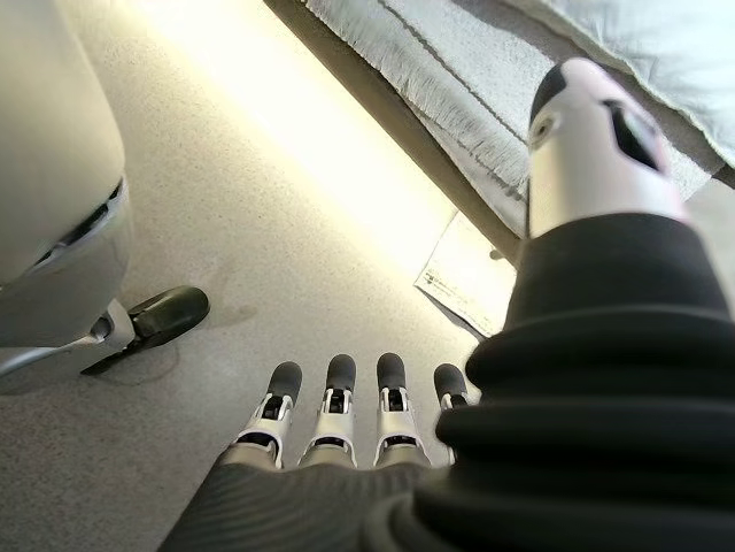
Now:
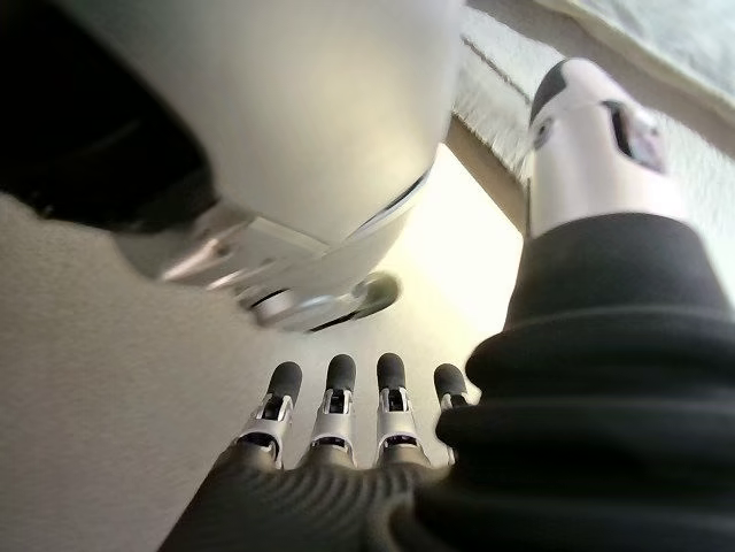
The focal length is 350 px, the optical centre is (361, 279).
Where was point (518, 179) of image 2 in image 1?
[407, 101]
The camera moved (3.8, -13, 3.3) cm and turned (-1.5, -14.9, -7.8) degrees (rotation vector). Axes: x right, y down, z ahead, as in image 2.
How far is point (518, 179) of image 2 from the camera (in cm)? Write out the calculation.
Same point in image 1: (407, 101)
Lens distortion: small
Corrected for the turn = (407, 101) rotated by (1.5, 14.9, 7.8) degrees = (534, 89)
Shift in y = 89 - 179 = -90 px
Pixels from centre = 89 - 279 = -190 px
Depth = (focal length * move down - pixels from centre * move ahead) / shift = (350 * (-13) - (-190) * 3.3) / (-90) = (-4550 - (-627)) / (-90) = -3923 / (-90) = 43.6 cm
